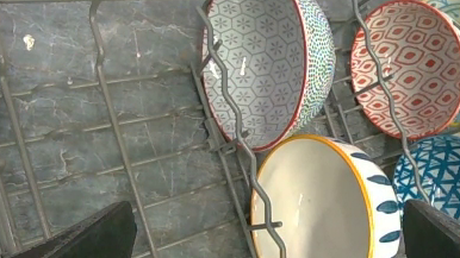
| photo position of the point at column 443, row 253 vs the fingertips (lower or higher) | lower |
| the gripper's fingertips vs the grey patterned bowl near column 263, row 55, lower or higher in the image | lower |
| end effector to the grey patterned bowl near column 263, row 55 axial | 176 millimetres |
